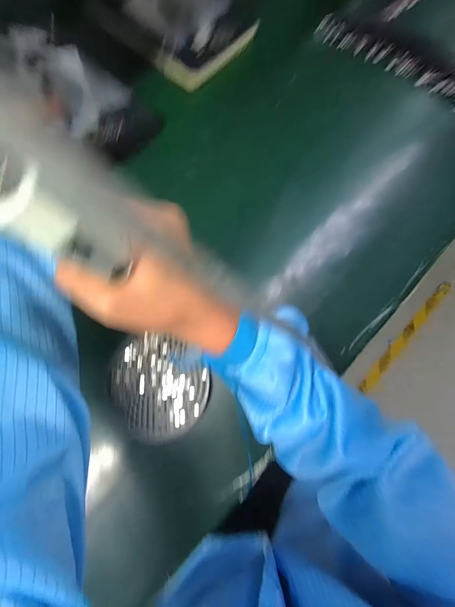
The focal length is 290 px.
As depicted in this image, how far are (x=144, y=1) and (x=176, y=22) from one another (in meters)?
0.08

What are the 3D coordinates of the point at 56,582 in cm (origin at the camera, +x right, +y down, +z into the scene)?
(-8.5, 13.8, 14.2)

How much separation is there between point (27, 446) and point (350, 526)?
269 mm

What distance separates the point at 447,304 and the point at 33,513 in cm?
145.9

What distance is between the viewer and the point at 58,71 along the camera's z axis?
403mm

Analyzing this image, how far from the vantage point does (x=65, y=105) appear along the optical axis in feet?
1.23

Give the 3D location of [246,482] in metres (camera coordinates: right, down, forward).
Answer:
(0.021, 0.197, 0.315)

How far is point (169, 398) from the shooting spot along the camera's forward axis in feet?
1.07

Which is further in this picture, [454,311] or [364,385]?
[454,311]

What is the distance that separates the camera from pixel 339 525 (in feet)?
0.87

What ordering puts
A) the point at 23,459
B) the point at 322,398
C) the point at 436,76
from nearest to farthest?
1. the point at 23,459
2. the point at 322,398
3. the point at 436,76

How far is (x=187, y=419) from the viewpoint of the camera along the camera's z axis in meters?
0.32

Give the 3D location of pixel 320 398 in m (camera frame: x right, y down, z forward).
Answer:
(0.077, 0.078, 0.238)

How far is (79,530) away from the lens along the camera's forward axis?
177mm

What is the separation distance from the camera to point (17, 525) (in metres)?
0.13

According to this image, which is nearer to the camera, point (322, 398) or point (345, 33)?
point (322, 398)

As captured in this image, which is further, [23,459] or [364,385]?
[364,385]

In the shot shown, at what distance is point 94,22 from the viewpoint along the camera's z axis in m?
0.44

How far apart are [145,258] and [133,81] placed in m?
0.37

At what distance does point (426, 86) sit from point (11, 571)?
67.4 centimetres

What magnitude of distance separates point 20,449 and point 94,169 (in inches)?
13.45

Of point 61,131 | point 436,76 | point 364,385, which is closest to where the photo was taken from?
point 61,131

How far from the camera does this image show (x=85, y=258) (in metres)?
0.14
